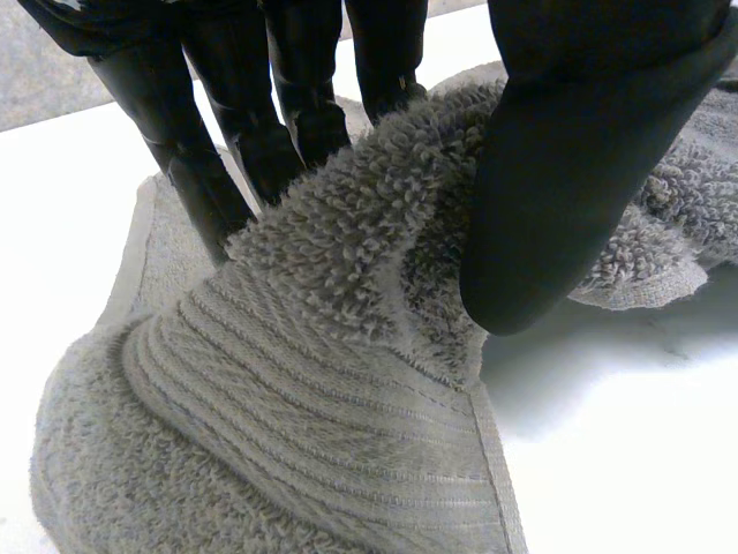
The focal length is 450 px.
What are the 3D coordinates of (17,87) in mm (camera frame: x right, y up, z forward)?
(-433, 238, 552)

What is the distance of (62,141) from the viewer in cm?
49.8

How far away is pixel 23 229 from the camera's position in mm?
340

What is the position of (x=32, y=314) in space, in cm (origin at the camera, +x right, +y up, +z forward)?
(-19.1, -1.9, 25.4)

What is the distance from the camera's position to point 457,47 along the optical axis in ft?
2.081

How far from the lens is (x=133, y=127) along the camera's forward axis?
0.507 meters

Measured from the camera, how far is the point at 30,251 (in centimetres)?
31.1

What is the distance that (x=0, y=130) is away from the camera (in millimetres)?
560

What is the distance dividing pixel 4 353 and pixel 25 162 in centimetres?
32.5

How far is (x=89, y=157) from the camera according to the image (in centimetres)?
44.6

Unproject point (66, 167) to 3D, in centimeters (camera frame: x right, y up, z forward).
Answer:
(-29.2, 10.8, 43.1)

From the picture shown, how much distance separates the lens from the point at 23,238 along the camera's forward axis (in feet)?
1.076

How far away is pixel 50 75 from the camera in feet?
1.845
